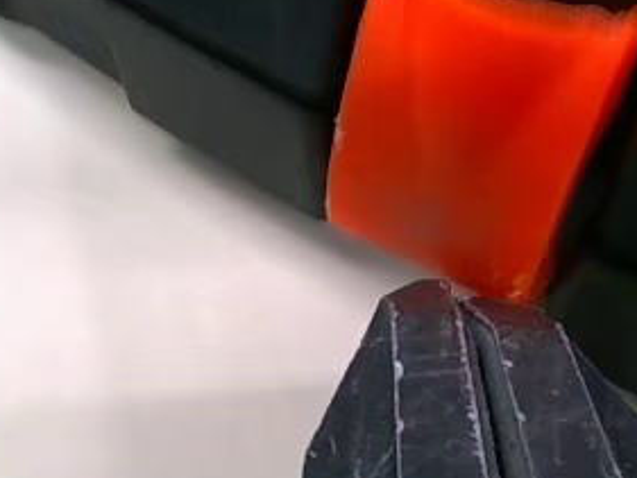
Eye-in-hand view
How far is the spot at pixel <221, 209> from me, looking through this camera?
Depth: 13.9 cm.
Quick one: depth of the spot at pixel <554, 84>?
The spot at pixel <554, 84> sits about 8.1 cm away.
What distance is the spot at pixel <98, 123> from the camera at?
Roughly 15.1 cm.
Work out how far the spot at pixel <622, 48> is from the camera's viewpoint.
Roughly 7.8 cm.
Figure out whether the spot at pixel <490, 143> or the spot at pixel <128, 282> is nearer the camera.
The spot at pixel <490, 143>, by the look of it.
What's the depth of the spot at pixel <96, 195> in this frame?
Approximately 14.0 cm.
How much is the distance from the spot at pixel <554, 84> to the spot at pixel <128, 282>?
It's about 7.1 cm.
